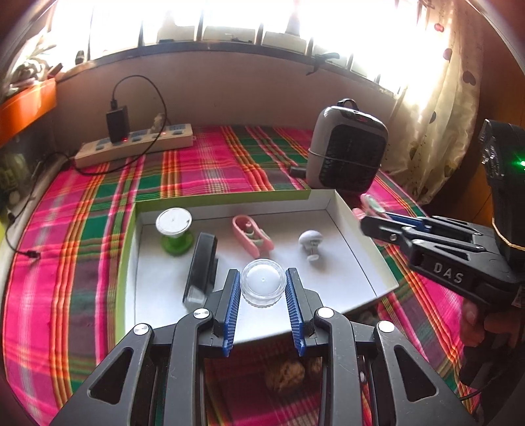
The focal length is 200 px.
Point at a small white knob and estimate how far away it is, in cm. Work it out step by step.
Location: (310, 242)
Opposite edges: (303, 249), (322, 240)
Span in pixels = √((322 − 303)² + (249 − 240)²) = 21 px
Actual span ≈ 2.2 cm
Depth = focal length × actual span ÷ span in pixels = 200 × 2.2 ÷ 21 = 21.0 cm
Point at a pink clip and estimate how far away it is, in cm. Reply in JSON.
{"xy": [252, 236], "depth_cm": 20.3}
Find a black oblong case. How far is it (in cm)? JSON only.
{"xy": [201, 265], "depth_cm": 15.4}
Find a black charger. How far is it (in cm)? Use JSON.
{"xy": [117, 124], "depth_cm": 27.2}
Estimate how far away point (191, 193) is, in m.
0.251
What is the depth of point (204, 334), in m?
0.069
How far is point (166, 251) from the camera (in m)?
0.185
